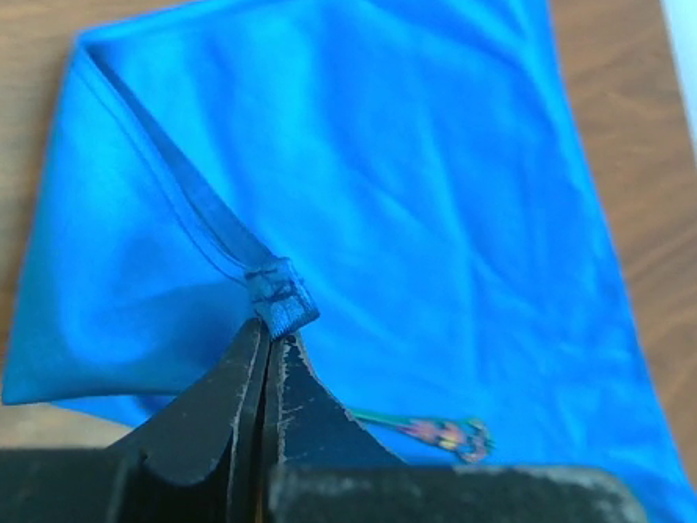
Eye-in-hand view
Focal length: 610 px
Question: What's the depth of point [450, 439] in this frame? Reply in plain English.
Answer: Point [450, 439] has a depth from the camera of 34.5 cm.

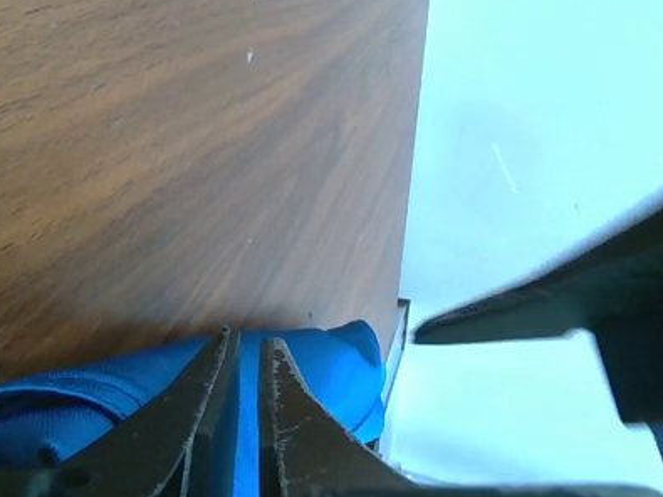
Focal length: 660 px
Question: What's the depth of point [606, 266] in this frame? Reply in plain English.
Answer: Point [606, 266] has a depth from the camera of 21.8 cm.

